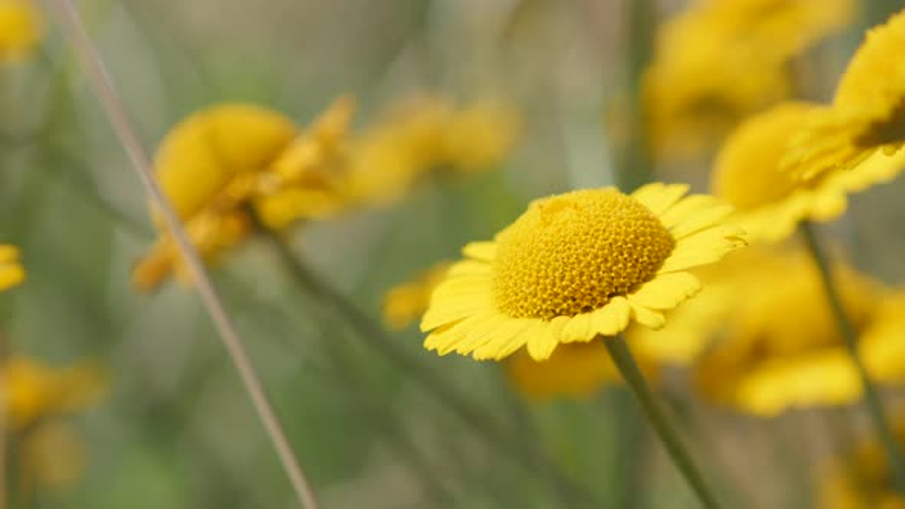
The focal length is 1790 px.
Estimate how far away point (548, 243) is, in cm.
16.0
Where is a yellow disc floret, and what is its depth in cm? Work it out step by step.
Position in the image: (577, 253)
Edge pixels: (493, 284), (661, 224)
Size in pixels = sqrt((661 - 493)^2 + (284 - 224)^2) = 178 px
Physical size: about 1.6 cm
Distance from the camera = focal length * physical size / size in pixels = 1790 * 1.6 / 178 = 16.1 cm
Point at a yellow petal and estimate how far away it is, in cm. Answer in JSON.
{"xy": [666, 290], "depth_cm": 14.9}
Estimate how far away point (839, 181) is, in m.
0.18
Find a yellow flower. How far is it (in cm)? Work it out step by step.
Position in the image: (579, 270)
Edge pixels: (422, 328), (729, 212)
Size in pixels = sqrt((729 - 422)^2 + (328 - 212)^2) = 328 px
Physical size: about 2.9 cm
Distance from the camera = focal length * physical size / size in pixels = 1790 * 2.9 / 328 = 15.8 cm
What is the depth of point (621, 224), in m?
0.16
